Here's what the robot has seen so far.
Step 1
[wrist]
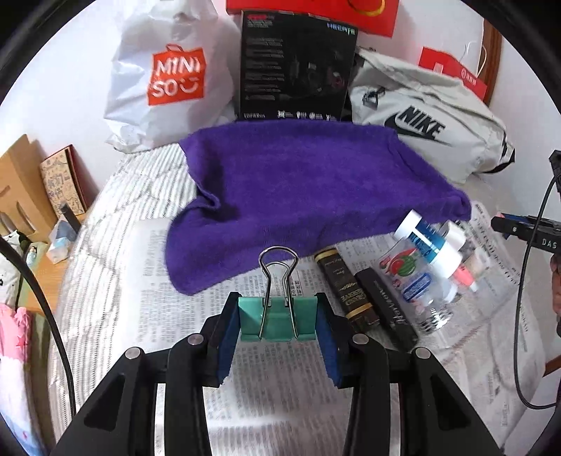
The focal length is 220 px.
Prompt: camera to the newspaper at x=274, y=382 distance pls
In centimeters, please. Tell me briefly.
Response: Looks like 12.1 cm.

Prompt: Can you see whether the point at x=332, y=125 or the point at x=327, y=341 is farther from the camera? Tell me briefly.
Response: The point at x=332, y=125, I'd say.

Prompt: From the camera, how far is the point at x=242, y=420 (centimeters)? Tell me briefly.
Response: 10.2 cm or so.

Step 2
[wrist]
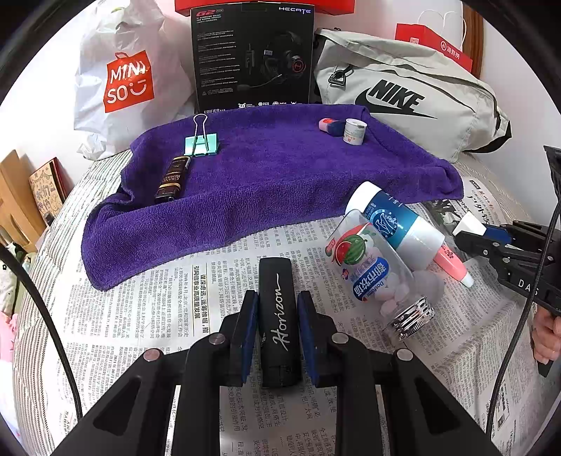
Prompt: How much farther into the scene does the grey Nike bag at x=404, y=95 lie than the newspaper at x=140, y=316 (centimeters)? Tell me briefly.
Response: The grey Nike bag at x=404, y=95 is 13.3 cm farther back.

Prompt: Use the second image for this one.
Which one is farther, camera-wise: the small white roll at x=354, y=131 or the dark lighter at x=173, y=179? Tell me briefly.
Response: the small white roll

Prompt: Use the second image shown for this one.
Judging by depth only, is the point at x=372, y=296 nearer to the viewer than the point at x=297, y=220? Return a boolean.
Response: true

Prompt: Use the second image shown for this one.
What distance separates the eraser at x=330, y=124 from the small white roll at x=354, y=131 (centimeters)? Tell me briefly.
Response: Looks like 3.8 cm.

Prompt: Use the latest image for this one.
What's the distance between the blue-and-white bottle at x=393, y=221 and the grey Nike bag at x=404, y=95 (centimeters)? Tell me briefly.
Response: ~29.3 cm

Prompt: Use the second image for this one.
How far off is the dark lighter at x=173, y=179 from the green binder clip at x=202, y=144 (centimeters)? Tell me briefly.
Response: Best guess: 7.2 cm.

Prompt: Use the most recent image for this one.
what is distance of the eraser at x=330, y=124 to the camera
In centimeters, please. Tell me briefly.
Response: Approximately 26.4 cm.

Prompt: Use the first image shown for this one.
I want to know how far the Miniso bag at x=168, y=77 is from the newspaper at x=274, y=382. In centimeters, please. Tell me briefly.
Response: About 36.8 cm apart.

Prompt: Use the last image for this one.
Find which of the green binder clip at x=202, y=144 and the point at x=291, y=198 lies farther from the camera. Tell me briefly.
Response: That's the green binder clip at x=202, y=144.

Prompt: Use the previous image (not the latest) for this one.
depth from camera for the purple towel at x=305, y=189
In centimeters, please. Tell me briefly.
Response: The purple towel at x=305, y=189 sits about 23.8 cm away.

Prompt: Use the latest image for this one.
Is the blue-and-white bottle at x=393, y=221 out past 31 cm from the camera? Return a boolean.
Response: false

